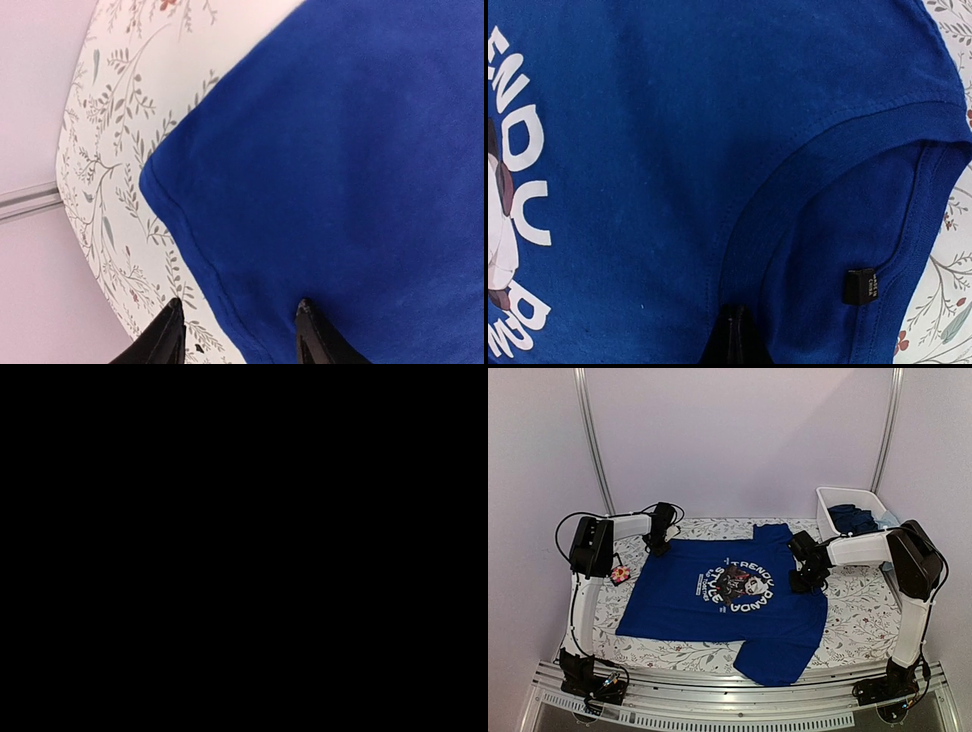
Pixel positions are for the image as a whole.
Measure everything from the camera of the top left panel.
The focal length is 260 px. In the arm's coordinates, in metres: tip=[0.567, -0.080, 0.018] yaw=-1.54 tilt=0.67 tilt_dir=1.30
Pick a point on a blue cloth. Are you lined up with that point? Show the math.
Blue cloth: pixel (363, 151)
Spot straight below the gripper: (261, 293)
Error right in the image ~ 0.034 m
Error up in the image ~ 0.064 m
Image right, in the arm's axes = (cos(yaw), sin(yaw)) = (cos(-1.54), sin(-1.54)) = (0.031, -1.000)
Image up, in the arm's axes = (-sin(yaw), cos(yaw)) = (1.000, 0.031)
Move = error right * image right + error up * image up = 0.034 * (0.031, -1.000) + 0.064 * (1.000, 0.031) = (0.065, -0.032) m
New position = tip + move = (0.567, -0.080) + (0.065, -0.032) = (0.632, -0.112) m
Length of the move = sqrt(0.065**2 + (-0.032)**2) = 0.072 m
Lined up (within 0.02 m)? 0.072 >= 0.02, so no
